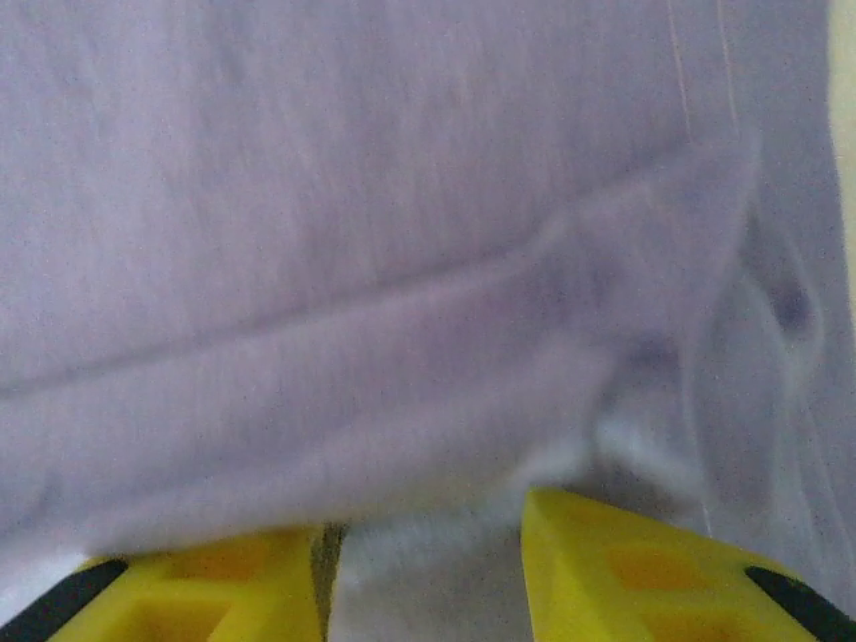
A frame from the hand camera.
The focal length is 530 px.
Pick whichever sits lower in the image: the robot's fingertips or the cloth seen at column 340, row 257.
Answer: In the image, the robot's fingertips appear lower than the cloth seen at column 340, row 257.
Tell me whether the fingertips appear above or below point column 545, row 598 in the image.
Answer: In the image, the fingertips are above point column 545, row 598.
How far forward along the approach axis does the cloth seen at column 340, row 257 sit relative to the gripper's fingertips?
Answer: I'd say 2.1 cm.
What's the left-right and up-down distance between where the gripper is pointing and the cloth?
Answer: You'd go 1.7 cm to the left and 4.0 cm up.
